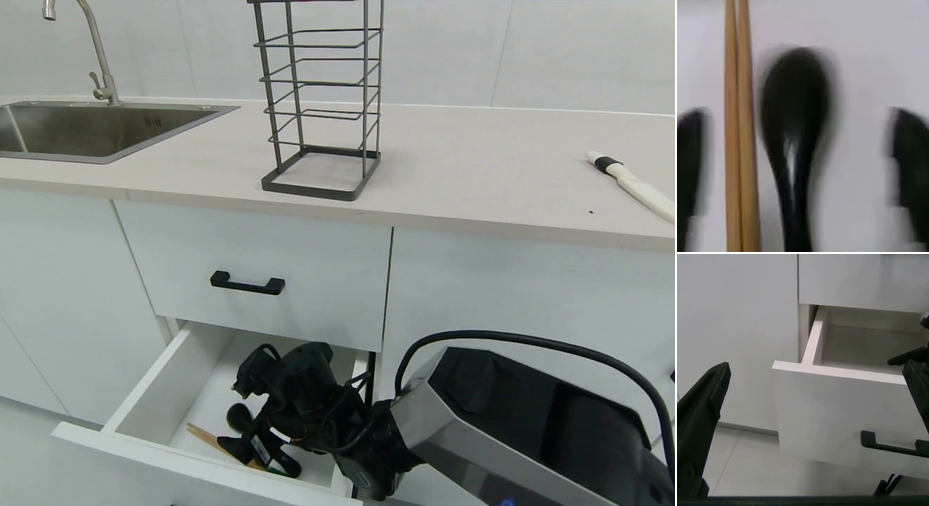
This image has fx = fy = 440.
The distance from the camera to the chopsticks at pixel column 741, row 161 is 7.7 in.
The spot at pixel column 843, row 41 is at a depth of 8.4 in.
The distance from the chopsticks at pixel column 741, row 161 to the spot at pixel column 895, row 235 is 2.9 in.
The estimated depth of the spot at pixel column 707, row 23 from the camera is 8.6 in.
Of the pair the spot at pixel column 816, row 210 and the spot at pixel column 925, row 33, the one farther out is the spot at pixel column 925, row 33.
